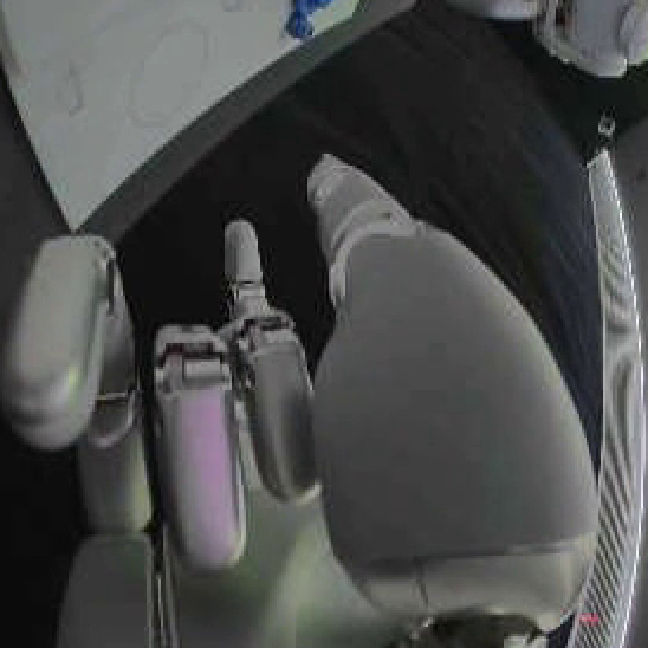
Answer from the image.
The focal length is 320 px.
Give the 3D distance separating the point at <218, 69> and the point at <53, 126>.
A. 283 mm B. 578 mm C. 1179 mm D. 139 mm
D.
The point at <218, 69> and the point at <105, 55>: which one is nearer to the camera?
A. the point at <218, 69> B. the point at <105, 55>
B.
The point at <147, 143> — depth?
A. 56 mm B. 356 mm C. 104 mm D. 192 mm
D.
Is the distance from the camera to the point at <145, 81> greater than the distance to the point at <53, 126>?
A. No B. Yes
B.
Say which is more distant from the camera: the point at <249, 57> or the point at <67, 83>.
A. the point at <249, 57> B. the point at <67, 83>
A.
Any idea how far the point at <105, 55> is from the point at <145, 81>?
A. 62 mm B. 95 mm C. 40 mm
C.
